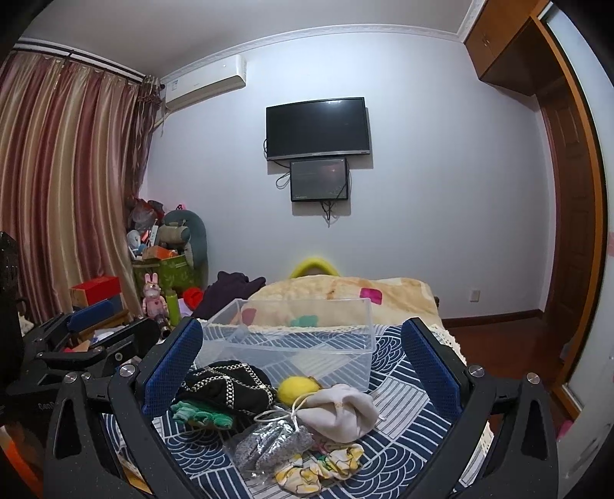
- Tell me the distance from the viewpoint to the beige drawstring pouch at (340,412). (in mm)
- 168 mm
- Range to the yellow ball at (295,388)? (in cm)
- 23.5 cm
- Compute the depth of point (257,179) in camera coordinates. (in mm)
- 1686 mm
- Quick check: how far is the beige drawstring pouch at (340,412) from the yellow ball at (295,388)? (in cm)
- 7.9 cm
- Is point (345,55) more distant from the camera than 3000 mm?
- no
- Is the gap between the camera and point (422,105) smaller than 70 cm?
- no
